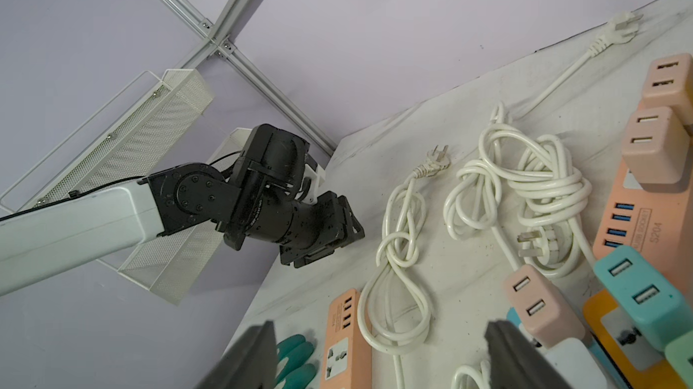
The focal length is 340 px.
Distance from the claw tips to the pink strip near 655,215 is estimated at 24 cm.
The TCP, moving up or down in the tool frame to center on the white plug near 572,368, needs to go 9 cm down.
Depth-wise, along the approach, the white plug near 572,368 lies in front of the fingers by 5 cm.
The lateral move that lines the hand up with the white plug near 572,368 is 10 cm right.
The gap between the jaw tips and the pink plug near 544,306 is about 16 cm.
